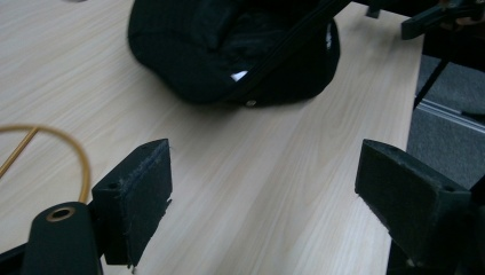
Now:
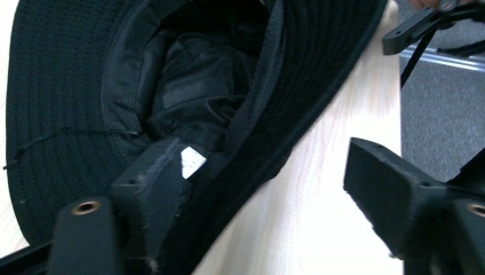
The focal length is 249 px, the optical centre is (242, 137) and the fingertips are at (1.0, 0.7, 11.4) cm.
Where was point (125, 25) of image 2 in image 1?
out of view
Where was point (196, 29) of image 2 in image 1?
[263, 5]
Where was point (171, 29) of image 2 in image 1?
[246, 1]
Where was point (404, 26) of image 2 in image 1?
[418, 15]
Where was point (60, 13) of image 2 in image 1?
out of view
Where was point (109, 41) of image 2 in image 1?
out of view
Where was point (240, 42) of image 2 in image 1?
[295, 20]
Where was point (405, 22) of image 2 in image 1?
[420, 14]
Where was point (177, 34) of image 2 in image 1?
[249, 6]
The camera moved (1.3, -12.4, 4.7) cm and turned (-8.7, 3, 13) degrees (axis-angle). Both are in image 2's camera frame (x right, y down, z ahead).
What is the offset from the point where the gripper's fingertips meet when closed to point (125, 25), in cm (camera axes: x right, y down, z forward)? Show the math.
Same point in image 1: out of view, so can't triangulate
Depth by eye ≈ 24.4 cm
Right of the camera ≈ -11.6 cm
Down from the camera ≈ -11.1 cm
From the fingertips = (right, down, depth) − fingertips = (-11.6, -11.1, 24.4) − (1.0, 0.7, 11.4) = (-12.6, -11.8, 13.0) cm
Between the fingers? no
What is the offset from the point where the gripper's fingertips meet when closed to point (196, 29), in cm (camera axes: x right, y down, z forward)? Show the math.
Same point in image 1: (263, 5)
Lens distortion: small
Without the rotation = (263, 5) rotated by (8.7, -3, -13) degrees = (214, -48)
Parallax in y = -48 − 29 = -77 px
Pixels from centre = -48 − 137 = -185 px
Depth = (focal length × move down − pixels from centre × move ahead) / parallax = (249 × (-12.4) − (-185) × 4.7) / (-77) = (-3087.6 − (-869.5)) / (-77) = -2218.1 / (-77) = 28.8 cm
Right of the camera = (x − centre x) × depth / focal length = (196 − 242) × 28.8 / 249 = -5.3 cm
Down from the camera = (y − centre y) × depth / focal length = (29 − 137) × 28.8 / 249 = -12.5 cm
From the fingertips = (right, down, depth) − fingertips = (-5.3, -12.5, 28.8) − (1.0, 0.7, 11.4) = (-6.3, -13.2, 17.4) cm
Between the fingers? no
